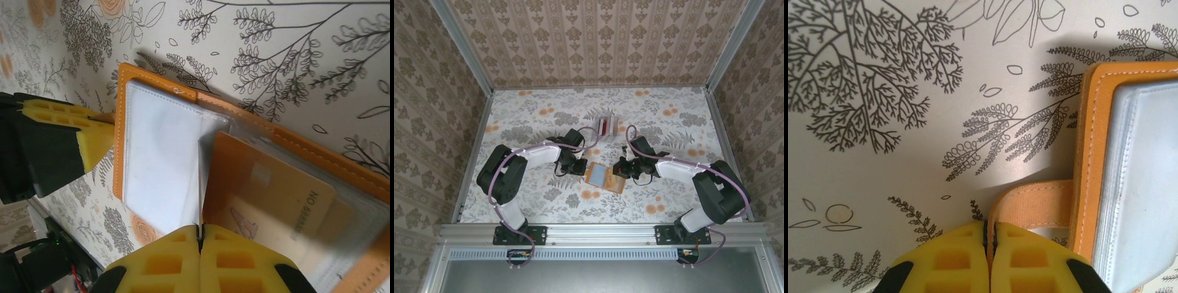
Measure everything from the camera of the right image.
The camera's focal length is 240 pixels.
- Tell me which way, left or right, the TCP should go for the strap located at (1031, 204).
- Right, no doubt.
